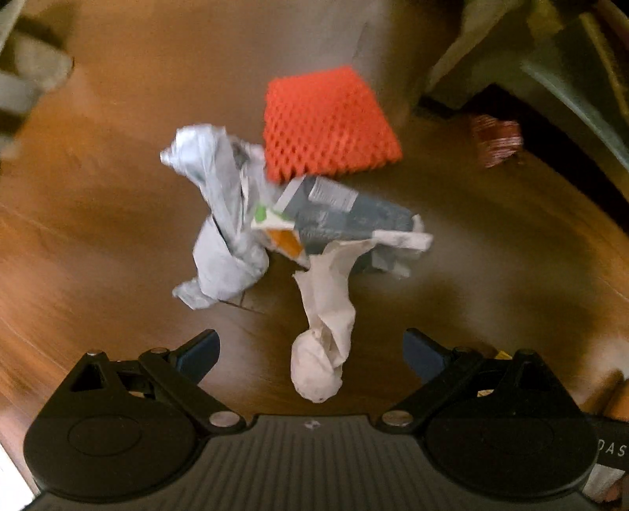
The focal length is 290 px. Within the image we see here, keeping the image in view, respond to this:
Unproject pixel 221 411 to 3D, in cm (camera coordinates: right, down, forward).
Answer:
(-2.2, 3.6, 6.2)

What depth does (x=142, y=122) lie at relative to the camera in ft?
0.668

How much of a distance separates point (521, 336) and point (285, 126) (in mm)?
291

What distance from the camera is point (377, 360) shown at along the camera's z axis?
0.766 ft

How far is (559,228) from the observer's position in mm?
228

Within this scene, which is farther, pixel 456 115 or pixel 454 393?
pixel 456 115

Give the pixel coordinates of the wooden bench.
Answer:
(98,236)

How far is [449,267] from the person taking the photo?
0.226m

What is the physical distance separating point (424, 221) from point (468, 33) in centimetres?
15.2

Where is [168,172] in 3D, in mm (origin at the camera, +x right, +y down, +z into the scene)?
(-118, -73, 214)

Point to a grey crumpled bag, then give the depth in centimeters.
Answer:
[220,220], 20.0 centimeters

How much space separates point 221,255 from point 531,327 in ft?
0.979

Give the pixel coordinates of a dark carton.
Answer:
(342, 220)

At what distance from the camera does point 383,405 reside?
9.42 inches

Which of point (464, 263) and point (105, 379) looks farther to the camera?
point (464, 263)

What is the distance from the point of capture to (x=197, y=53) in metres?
0.200

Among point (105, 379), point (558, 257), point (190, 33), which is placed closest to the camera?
point (105, 379)

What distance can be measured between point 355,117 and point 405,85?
7.5 centimetres

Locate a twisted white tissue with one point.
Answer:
(324, 315)

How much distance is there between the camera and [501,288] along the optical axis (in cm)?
22.8

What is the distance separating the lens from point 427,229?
22.5 centimetres
